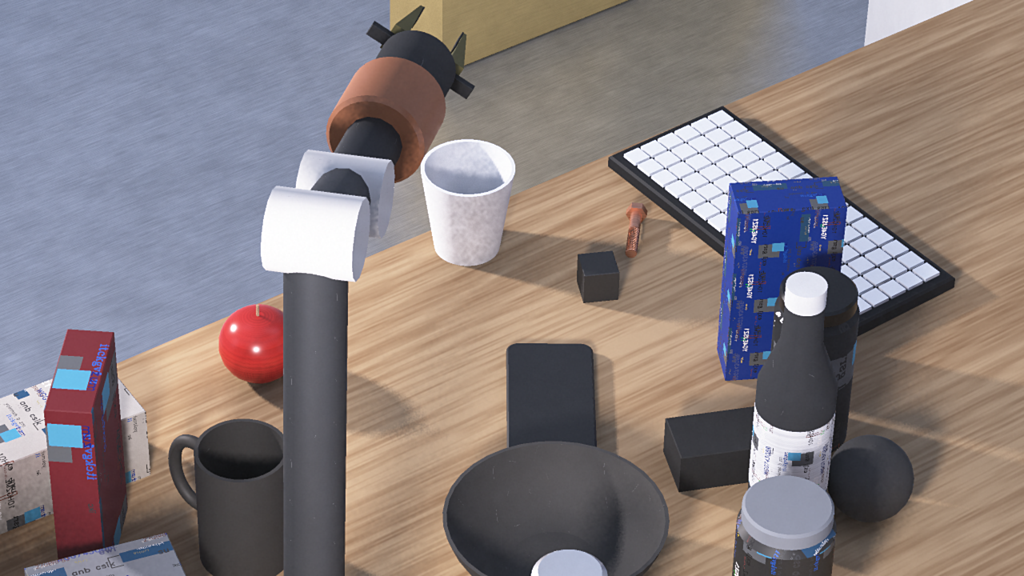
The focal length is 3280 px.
The real-world distance between the phone at (550, 394) and the block at (598, 277) is approximately 0.13 m.
Depth comparison of pixel (983, 12) and the phone at (550, 394): the farther is pixel (983, 12).
Relative to the camera, the jar at (785, 530) sits at a depth of 2.31 m.
